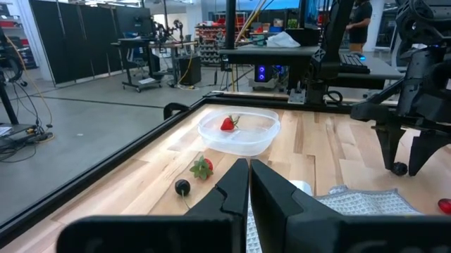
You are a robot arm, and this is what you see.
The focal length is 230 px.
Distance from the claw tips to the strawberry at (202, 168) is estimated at 0.296 m.
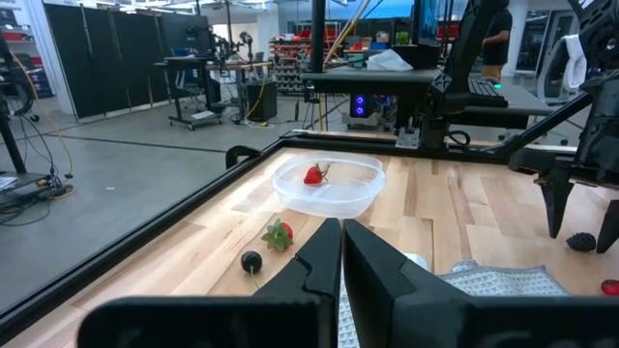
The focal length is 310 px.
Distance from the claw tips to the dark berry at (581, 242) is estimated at 0.436 m.
